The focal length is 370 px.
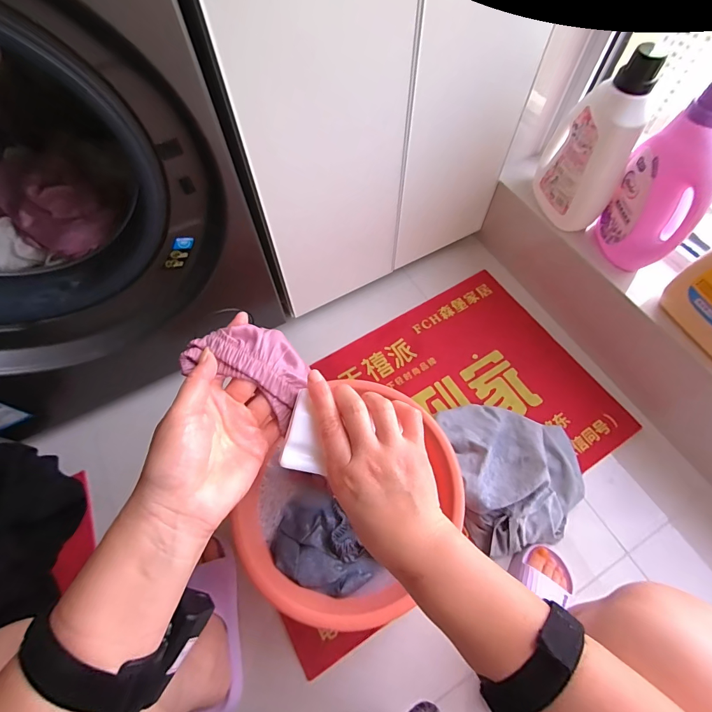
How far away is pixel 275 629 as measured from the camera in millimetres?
623

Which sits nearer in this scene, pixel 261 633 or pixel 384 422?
pixel 384 422

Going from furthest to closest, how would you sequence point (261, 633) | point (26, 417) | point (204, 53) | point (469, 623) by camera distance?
point (26, 417) → point (261, 633) → point (204, 53) → point (469, 623)

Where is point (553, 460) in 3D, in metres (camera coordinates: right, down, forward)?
(0.369, 0.194, 0.687)

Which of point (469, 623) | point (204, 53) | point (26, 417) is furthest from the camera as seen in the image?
point (26, 417)

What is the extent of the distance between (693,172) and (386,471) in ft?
2.297

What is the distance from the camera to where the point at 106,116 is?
1.435ft

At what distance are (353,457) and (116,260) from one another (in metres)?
0.548

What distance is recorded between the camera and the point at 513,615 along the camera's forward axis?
0.786 feet

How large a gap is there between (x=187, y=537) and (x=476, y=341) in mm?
760

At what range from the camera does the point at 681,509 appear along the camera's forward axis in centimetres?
82.6

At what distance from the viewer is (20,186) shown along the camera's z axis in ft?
1.931

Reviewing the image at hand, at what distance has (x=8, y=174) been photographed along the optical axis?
605 mm

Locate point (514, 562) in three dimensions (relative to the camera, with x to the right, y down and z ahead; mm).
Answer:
(282, 367, 655)

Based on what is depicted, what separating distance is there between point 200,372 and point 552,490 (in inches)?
25.25

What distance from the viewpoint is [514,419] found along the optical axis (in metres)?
0.758

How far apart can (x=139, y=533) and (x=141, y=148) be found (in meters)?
0.461

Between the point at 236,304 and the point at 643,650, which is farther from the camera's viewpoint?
the point at 236,304

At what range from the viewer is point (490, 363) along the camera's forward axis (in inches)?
33.06

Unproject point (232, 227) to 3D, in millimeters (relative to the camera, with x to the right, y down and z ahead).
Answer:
(-190, -197, 566)

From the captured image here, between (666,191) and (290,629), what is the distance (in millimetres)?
971

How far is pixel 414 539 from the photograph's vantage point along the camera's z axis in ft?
0.886

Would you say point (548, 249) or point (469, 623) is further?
point (548, 249)
